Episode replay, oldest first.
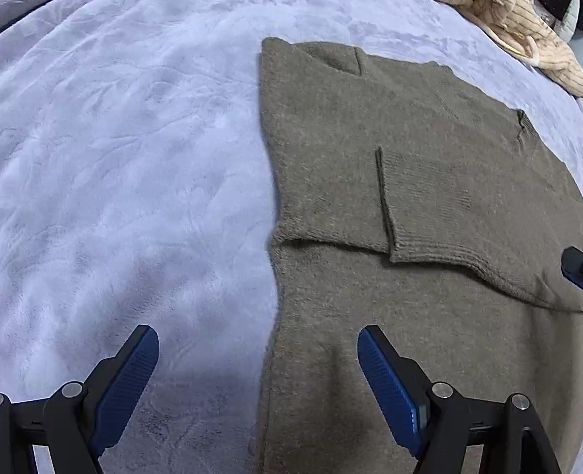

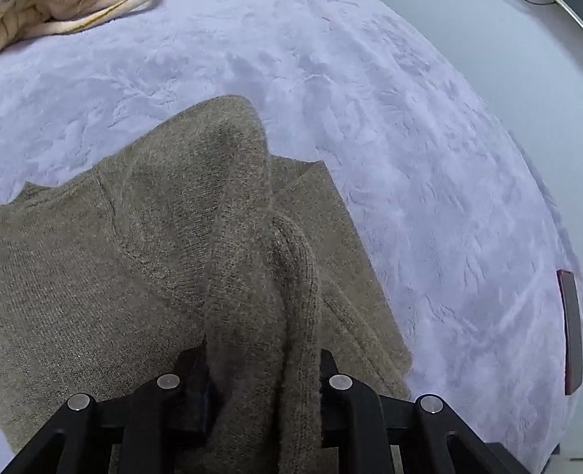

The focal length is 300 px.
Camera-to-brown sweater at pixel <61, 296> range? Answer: I'd estimate 10.4 centimetres.
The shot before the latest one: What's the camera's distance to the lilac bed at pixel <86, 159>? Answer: Close to 14.2 centimetres.
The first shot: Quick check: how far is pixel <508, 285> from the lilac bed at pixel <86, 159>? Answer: I'd say 30.1 centimetres.
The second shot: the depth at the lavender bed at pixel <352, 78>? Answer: That's 27.0 centimetres.
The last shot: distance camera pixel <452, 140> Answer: It's roughly 27.2 centimetres from the lens.
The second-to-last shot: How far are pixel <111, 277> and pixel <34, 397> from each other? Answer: That's roughly 8.6 centimetres.
